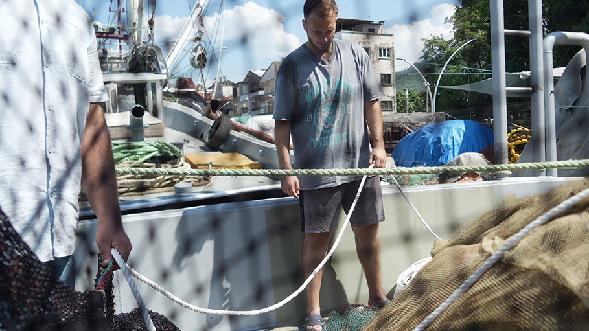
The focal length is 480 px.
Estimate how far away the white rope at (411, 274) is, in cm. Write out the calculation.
Edge pixels: (431, 257), (394, 296)
Real size ≈ 30.9 cm
Apparent size = √((431 − 394)² + (296 − 257)²) = 54 px
Distance from the camera = focal length × real size / apparent size = 480 × 30.9 / 54 = 274.7 cm
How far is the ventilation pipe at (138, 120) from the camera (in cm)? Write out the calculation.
Edge pixels: (143, 107), (131, 140)
Real size ≈ 36.3 cm
Apparent size = √((143 − 131)² + (140 − 107)²) = 35 px
Distance from the camera = focal length × real size / apparent size = 480 × 36.3 / 35 = 497.8 cm
